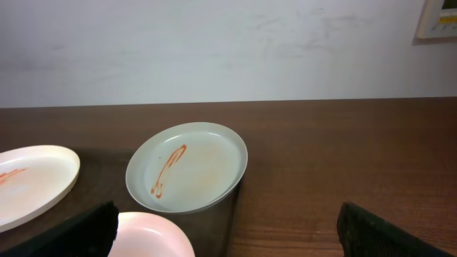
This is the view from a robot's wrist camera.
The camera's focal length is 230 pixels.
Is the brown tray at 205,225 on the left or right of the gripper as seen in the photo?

left

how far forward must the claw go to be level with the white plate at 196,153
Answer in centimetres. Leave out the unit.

28.1

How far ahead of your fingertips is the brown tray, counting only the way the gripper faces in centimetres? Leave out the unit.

14.0

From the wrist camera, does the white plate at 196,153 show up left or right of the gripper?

left

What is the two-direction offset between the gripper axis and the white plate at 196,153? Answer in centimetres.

left by 5.6, down by 13.9

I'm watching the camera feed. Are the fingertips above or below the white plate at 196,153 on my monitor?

below

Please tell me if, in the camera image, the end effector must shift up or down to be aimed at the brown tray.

down

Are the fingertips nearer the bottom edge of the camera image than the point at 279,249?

no

